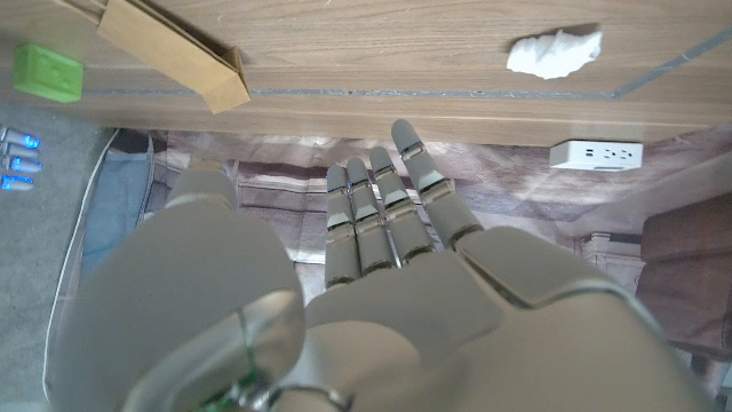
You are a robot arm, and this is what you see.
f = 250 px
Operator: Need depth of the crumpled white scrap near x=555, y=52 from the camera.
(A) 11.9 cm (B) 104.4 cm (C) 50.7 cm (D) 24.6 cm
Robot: D
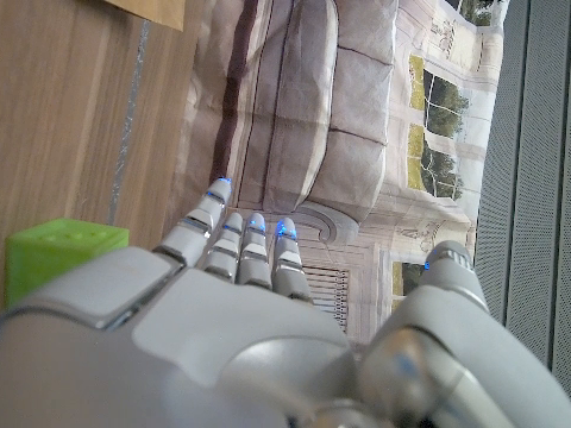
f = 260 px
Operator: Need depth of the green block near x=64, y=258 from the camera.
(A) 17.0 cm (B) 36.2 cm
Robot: A
